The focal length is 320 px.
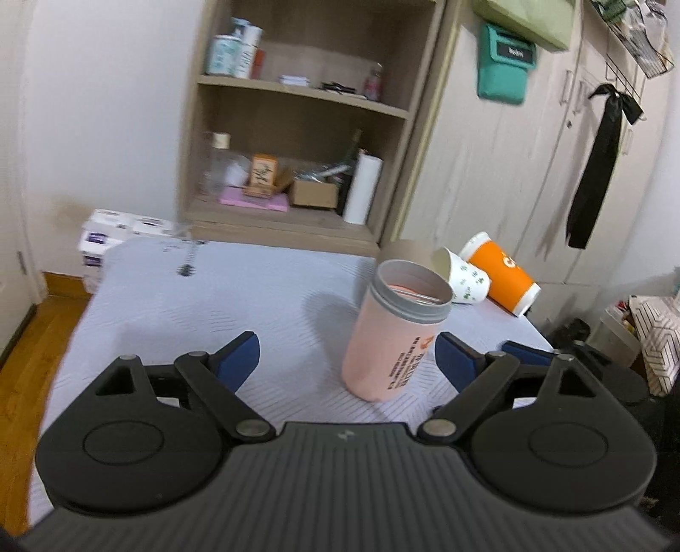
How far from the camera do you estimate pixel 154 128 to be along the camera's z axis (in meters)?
0.813

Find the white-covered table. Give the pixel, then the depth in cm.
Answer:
(238, 306), 31.9 cm

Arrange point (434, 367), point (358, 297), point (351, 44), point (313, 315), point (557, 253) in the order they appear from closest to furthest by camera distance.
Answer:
point (434, 367) < point (313, 315) < point (358, 297) < point (351, 44) < point (557, 253)

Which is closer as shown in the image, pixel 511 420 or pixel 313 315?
pixel 511 420

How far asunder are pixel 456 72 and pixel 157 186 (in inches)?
37.18

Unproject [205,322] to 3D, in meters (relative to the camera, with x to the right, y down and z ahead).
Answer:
(-0.134, 0.058, 0.284)

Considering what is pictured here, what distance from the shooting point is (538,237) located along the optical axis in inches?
32.28

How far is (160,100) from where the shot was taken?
770 millimetres

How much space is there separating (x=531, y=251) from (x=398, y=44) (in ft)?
2.337

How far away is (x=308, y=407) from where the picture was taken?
0.236 metres

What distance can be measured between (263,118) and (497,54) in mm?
643

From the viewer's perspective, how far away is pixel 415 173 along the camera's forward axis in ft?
2.172

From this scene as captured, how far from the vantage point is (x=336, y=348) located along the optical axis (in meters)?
0.305

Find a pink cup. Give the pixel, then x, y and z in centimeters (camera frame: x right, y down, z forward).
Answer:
(392,335), at (3.3, 5.0, 21.1)

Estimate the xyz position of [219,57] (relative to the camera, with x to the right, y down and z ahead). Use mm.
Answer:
(-252, -417, 511)

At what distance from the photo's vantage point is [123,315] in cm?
25.2

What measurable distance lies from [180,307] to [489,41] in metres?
0.706

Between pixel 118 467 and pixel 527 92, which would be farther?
pixel 527 92

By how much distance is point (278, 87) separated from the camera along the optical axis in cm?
57.0
